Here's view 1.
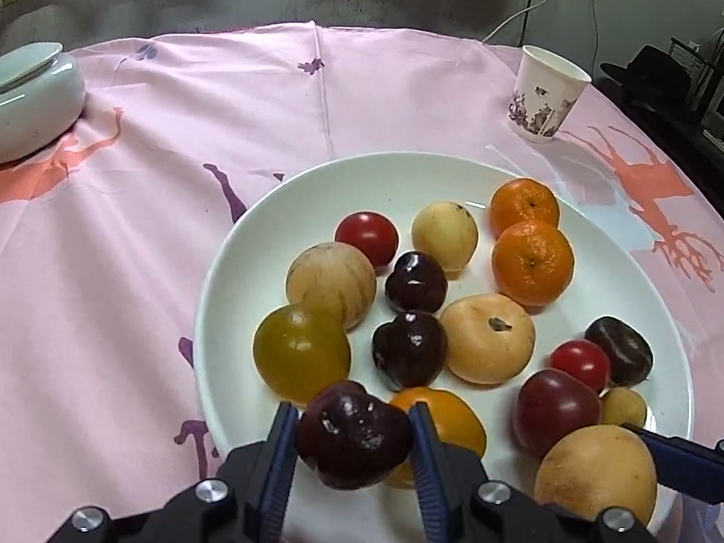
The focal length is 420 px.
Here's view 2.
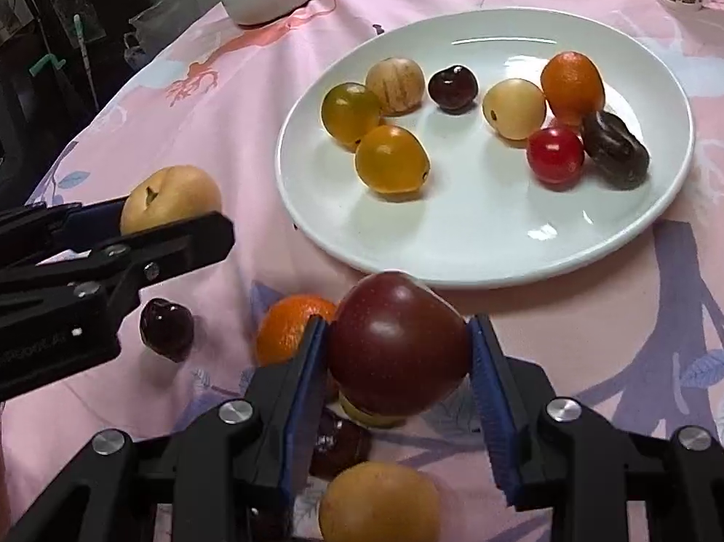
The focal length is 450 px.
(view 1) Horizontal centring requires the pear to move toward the left.
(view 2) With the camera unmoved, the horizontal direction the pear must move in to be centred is right.
